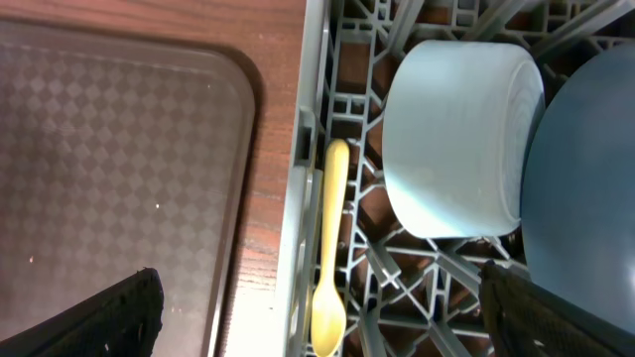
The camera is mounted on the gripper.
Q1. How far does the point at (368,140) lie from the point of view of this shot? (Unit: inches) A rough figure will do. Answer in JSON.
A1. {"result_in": 10}

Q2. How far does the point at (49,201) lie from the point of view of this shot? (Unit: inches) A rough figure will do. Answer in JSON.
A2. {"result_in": 11}

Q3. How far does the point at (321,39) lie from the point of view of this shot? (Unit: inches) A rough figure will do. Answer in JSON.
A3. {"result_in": 7}

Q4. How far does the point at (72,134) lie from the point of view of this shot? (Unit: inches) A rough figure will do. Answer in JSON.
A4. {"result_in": 11}

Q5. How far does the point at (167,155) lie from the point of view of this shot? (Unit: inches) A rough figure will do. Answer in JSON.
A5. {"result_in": 11}

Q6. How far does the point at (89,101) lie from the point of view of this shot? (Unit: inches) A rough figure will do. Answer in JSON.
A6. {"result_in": 11}

